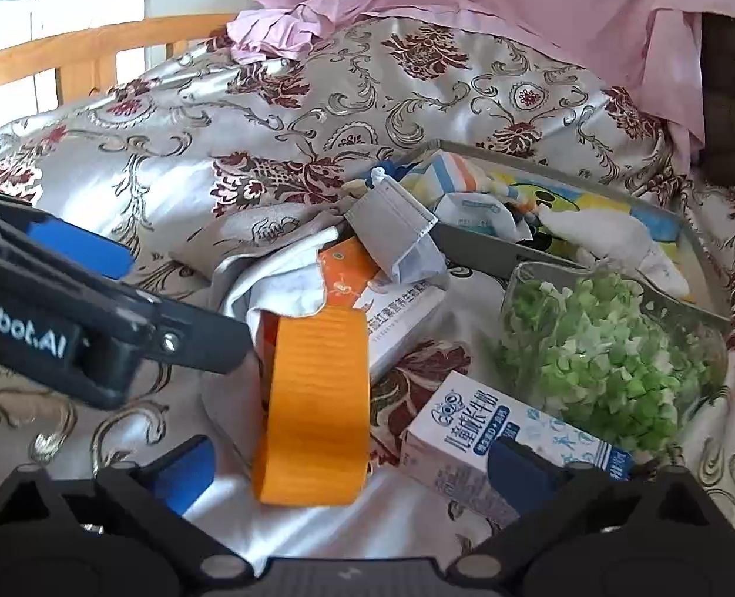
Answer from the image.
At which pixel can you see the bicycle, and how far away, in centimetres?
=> no bicycle visible
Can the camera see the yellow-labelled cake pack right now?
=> no
Which one is less deep in the scene, the orange ribbed strip or the spot at (315,70)?
=> orange ribbed strip
Find a wooden bed rail. Give the pixel, then the depth in centimetres.
=> (53,56), 43.4 cm
Depth of the spot at (151,480) from the viewer? [centimetres] Digits only.
=> 8.6
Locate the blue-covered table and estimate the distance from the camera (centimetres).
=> not visible
From the camera, how far is the spot at (594,130)? [centimetres] Digits only.
=> 57.2
